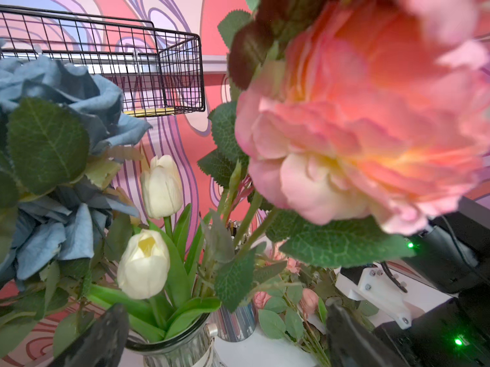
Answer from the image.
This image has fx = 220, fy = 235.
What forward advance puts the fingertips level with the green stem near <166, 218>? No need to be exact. Around 104 mm to go.
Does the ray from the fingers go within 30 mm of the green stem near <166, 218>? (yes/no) no
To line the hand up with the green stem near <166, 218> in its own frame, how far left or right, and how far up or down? Go 51 mm to the left and 21 mm down.
